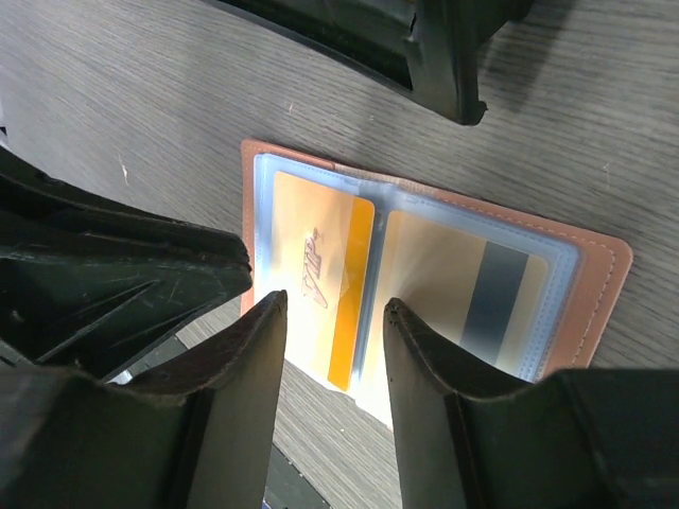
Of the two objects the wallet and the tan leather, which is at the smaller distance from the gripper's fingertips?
The wallet
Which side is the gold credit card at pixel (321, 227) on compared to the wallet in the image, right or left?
Left
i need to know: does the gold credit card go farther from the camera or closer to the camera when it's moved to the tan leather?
Closer
